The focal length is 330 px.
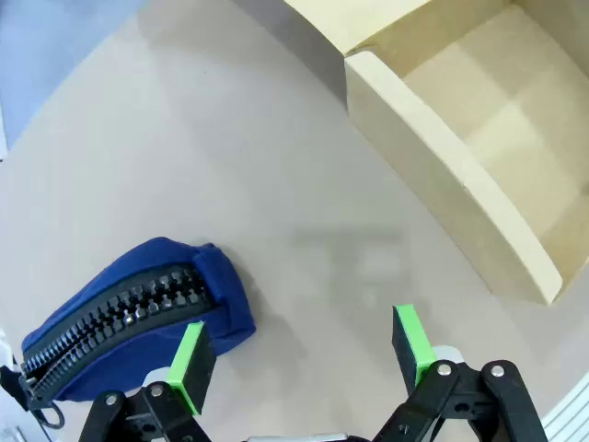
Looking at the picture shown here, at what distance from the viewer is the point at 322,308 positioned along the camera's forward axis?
248 millimetres

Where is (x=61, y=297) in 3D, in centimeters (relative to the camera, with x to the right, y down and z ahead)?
(-24.6, 7.6, 28.5)

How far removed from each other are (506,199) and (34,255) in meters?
0.438

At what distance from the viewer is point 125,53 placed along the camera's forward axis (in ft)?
1.014

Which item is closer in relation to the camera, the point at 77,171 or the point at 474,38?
the point at 474,38

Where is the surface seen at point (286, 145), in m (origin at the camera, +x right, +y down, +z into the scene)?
(-0.007, -0.065, 0.267)

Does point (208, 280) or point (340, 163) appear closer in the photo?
point (208, 280)

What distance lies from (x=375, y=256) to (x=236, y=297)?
109mm

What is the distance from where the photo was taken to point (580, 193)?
0.718ft

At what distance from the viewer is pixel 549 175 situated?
0.227 meters

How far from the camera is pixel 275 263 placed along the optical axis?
0.843 feet

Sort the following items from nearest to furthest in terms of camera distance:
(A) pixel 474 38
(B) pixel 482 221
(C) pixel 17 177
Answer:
(B) pixel 482 221
(A) pixel 474 38
(C) pixel 17 177

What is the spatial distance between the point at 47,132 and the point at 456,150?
1.395 ft

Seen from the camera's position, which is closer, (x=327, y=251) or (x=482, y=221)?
(x=482, y=221)

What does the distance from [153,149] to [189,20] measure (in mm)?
152

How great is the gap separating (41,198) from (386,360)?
0.391 metres

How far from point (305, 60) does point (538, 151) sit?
0.223 m

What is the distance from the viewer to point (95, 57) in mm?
318

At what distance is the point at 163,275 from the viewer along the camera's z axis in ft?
0.597

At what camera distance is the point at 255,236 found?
0.262 m

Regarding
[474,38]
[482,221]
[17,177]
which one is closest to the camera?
[482,221]

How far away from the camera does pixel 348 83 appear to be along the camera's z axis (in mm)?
201

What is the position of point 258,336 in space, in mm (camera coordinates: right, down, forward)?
(-29, 87, 252)
